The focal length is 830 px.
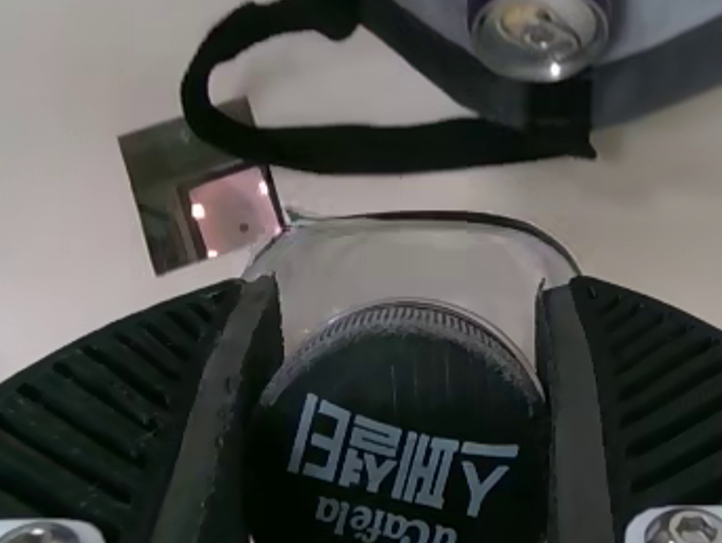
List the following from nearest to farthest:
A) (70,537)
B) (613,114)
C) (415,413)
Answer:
(70,537) < (415,413) < (613,114)

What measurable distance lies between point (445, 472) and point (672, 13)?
267 millimetres

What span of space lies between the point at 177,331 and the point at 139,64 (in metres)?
0.316

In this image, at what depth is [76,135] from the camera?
0.388 m

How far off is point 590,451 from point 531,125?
261mm

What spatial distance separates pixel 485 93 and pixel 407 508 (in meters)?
0.251

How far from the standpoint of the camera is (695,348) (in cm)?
9.4

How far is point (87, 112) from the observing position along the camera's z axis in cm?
39.1

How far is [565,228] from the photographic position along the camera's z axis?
353 mm

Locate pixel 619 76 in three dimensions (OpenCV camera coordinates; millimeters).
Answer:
(103, -78, 317)

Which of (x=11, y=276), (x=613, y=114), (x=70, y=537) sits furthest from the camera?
(x=11, y=276)

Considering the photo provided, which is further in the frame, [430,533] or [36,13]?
[36,13]

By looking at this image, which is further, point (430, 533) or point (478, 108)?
point (478, 108)

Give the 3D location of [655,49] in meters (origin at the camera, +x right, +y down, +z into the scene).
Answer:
(0.114, -0.086, 0.307)

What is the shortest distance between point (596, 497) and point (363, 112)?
31.7cm

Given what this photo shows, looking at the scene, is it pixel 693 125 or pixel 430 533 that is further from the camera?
pixel 693 125

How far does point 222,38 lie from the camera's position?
1.090 feet

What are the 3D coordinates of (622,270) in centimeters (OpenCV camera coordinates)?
(11.2, 0.0, 34.5)

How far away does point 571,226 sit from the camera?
0.353 m

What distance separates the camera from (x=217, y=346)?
0.103 meters

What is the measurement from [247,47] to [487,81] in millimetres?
95

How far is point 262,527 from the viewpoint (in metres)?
0.100

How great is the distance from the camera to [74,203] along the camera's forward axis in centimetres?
38.0
